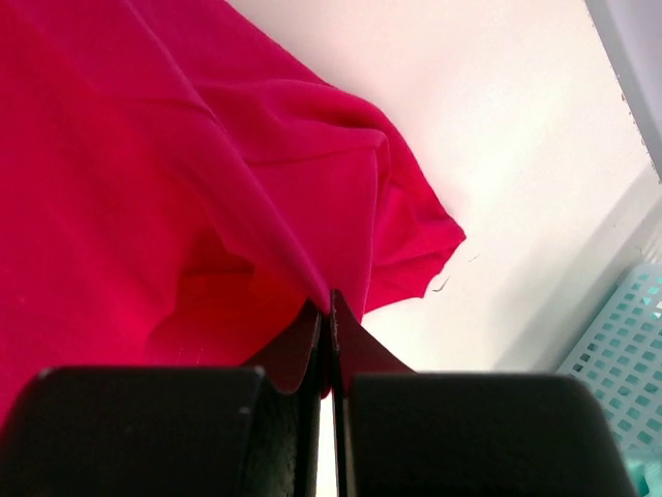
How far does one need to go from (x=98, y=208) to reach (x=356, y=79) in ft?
0.46

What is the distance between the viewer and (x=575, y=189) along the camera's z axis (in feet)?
1.00

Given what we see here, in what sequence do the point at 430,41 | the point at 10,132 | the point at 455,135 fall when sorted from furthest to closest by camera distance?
1. the point at 455,135
2. the point at 430,41
3. the point at 10,132

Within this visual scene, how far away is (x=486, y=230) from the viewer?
279 millimetres

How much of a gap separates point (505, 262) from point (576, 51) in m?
0.15

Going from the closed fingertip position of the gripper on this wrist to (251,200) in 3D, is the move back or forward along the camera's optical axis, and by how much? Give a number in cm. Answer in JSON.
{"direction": "forward", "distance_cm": 2.0}

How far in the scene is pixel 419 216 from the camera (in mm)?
241

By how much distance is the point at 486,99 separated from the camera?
0.25m

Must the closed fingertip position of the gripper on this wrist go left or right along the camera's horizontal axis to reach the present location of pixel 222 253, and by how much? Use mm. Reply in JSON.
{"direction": "left", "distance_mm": 47}

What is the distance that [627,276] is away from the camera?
1.128 ft

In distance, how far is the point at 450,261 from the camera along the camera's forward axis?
27.4 cm

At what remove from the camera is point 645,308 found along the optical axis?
31.2 cm

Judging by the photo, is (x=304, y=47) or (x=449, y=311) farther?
(x=449, y=311)

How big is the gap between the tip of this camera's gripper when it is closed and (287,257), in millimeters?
25

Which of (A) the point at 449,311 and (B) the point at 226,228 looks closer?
(B) the point at 226,228

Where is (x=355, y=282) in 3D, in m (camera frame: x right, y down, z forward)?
(0.011, 0.017, 0.198)

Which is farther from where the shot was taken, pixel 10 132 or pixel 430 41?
pixel 430 41

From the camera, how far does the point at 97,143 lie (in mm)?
164

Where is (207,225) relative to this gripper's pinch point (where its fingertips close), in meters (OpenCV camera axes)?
(-0.053, -0.028, 0.030)

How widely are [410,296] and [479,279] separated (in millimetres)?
60

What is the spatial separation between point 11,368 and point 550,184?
33.4 centimetres

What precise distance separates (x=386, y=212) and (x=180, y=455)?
0.666 ft

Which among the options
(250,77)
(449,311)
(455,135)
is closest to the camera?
(250,77)

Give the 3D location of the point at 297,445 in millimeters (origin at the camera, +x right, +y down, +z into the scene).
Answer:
(-5, 27, 56)

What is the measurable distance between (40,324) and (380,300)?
0.575ft

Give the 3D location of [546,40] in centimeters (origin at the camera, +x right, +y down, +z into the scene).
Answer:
(13.8, -13.4, 25.9)

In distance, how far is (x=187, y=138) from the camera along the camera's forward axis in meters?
0.16
